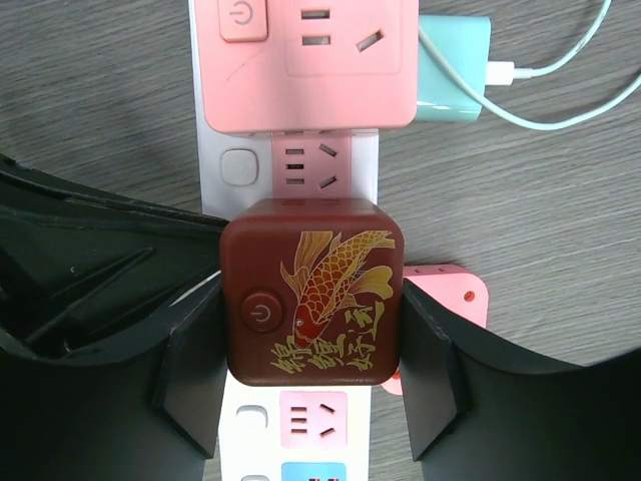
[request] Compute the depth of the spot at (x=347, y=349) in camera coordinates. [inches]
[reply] about 5.0 inches
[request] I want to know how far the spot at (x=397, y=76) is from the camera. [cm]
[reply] about 10.5 centimeters
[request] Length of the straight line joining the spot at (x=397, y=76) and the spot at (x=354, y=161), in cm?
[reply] about 6.3 centimeters
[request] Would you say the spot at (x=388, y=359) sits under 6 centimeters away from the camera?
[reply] nope
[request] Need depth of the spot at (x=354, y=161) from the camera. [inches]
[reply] about 6.6 inches
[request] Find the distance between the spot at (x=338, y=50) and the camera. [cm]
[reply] about 10.3 centimeters
